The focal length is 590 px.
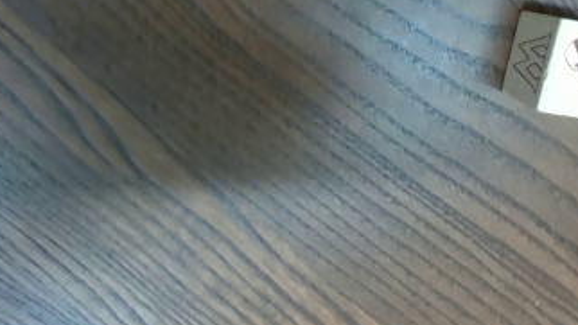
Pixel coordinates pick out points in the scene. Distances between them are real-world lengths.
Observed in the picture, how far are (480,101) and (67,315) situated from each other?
0.554ft

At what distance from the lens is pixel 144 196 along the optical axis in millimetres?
211

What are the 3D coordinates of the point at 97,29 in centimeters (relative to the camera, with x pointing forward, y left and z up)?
(19.3, 5.9, 4.2)

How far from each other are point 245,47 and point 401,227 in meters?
0.090

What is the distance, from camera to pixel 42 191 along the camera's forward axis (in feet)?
0.680

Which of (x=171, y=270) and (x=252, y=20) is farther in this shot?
(x=171, y=270)

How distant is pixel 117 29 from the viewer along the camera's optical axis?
193 millimetres

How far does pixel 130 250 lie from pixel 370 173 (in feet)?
0.295

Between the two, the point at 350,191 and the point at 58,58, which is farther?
the point at 350,191

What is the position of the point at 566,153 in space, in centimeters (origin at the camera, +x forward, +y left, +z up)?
(22.0, -11.1, 0.4)

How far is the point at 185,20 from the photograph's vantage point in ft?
0.635

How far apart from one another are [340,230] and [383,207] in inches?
0.73

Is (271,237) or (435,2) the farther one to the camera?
(271,237)

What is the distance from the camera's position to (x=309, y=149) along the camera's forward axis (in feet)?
0.690

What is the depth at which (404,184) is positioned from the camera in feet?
0.716

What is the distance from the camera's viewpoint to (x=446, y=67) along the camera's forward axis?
0.205 metres

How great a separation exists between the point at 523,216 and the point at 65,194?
17.1 centimetres

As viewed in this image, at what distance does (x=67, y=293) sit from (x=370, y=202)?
11.3 centimetres

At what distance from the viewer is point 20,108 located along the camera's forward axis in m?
0.198

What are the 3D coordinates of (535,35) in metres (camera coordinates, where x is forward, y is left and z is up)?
(0.186, -0.083, 0.043)

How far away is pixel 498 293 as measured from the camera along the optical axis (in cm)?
23.8
